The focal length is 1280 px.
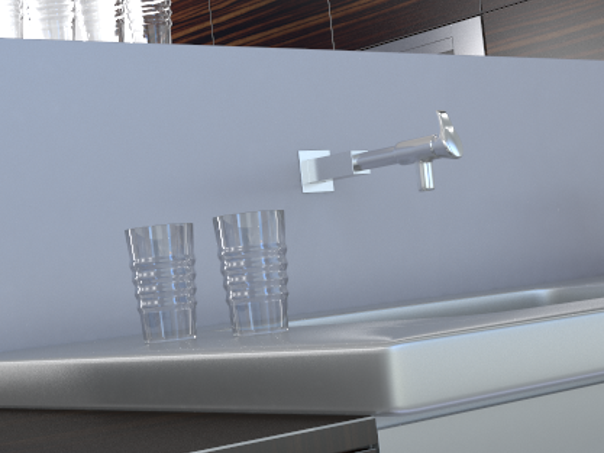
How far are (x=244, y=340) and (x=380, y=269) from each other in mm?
859

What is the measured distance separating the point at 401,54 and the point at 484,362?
1135mm

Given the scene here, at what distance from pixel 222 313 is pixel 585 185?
876 mm

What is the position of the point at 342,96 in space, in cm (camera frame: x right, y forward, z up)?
(6, 198, 20)

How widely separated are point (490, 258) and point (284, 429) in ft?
4.25

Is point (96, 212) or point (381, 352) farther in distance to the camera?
point (96, 212)

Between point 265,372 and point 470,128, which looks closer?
point 265,372

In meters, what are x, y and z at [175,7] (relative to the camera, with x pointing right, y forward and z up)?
(-0.63, 6.47, 1.10)

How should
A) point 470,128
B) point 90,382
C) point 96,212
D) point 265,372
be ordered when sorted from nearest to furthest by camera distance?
1. point 265,372
2. point 90,382
3. point 96,212
4. point 470,128

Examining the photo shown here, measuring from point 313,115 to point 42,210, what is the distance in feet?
1.65

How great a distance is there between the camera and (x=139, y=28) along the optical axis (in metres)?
1.78

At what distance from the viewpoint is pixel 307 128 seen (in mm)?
1924

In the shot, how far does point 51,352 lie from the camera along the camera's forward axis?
1.35m

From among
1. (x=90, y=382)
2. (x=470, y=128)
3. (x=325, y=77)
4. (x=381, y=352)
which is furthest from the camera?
(x=470, y=128)

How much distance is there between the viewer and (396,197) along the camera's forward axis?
204 cm

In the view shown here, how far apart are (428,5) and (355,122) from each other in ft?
11.1

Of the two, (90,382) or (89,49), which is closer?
(90,382)

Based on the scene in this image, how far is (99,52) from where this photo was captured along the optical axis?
168 cm

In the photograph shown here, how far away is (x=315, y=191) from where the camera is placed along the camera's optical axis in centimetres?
192

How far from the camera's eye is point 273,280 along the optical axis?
1.24 metres

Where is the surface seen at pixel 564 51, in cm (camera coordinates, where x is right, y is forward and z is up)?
(94, 483, 63)

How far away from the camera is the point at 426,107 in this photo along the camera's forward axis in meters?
2.11

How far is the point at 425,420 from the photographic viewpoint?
100 cm
